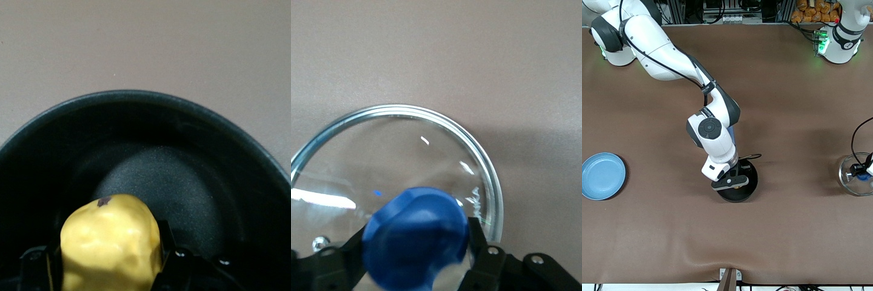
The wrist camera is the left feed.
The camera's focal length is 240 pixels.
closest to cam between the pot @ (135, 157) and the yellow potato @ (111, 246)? The yellow potato is nearer.
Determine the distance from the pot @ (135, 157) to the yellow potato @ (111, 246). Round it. 8 cm
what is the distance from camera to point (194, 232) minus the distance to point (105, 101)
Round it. The gap is 6 cm.
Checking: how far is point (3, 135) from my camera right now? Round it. That's 22 cm.
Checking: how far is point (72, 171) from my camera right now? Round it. Somewhere near 18 cm.
